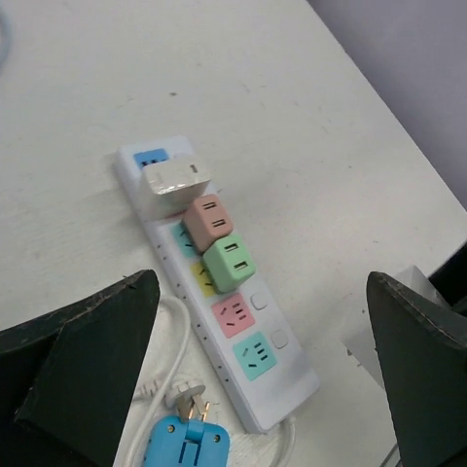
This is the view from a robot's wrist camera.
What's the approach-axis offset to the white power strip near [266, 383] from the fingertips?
0.033 m
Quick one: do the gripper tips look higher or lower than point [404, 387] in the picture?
higher
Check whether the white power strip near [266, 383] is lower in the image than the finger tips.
yes
